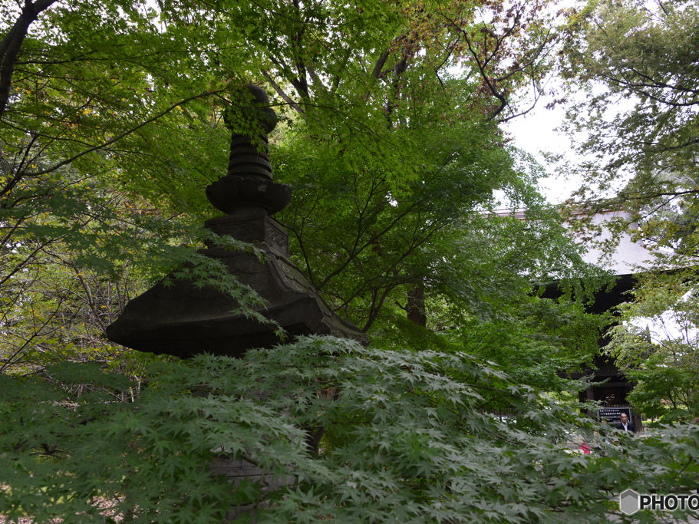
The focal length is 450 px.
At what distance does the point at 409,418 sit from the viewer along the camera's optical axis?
235cm

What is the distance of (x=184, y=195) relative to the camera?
470cm

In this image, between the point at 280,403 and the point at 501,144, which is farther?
the point at 501,144

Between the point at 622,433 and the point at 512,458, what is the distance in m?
0.60

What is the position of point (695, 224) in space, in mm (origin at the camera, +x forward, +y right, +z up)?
(9615, 7640, 831)

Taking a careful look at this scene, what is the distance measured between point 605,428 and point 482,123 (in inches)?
214

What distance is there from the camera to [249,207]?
3.89 metres

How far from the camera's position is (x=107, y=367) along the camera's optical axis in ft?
22.9

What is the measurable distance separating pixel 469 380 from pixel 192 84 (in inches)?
133

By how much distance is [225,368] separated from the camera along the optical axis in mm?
2668

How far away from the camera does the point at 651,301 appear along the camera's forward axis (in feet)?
37.9

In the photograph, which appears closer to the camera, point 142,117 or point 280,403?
point 280,403

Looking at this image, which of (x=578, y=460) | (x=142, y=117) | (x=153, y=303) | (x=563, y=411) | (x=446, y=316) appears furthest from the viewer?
(x=446, y=316)

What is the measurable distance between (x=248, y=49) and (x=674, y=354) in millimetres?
12069

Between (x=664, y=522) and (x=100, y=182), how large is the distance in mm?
6818

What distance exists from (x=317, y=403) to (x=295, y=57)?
3.00 metres

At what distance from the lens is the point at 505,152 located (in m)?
6.51

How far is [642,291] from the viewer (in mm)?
10292

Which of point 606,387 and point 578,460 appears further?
point 606,387

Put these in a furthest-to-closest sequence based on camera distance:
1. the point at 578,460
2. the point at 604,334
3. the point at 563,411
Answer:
the point at 604,334, the point at 563,411, the point at 578,460

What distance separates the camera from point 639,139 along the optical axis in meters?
8.29

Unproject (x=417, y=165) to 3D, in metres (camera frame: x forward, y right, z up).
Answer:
(5.26, 0.81, 1.15)

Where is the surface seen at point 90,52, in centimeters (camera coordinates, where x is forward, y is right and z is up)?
(362, -207, 168)
